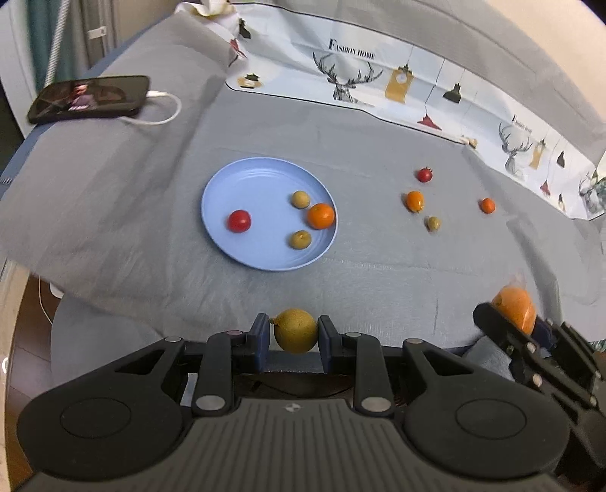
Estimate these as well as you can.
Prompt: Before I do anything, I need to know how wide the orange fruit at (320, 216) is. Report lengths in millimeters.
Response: 40

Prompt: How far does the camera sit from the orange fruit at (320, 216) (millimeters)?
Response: 393

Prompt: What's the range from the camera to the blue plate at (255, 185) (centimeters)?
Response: 41.8

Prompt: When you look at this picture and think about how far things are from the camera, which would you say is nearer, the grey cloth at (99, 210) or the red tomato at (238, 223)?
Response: grey cloth

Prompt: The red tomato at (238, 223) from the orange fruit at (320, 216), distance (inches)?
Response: 4.5

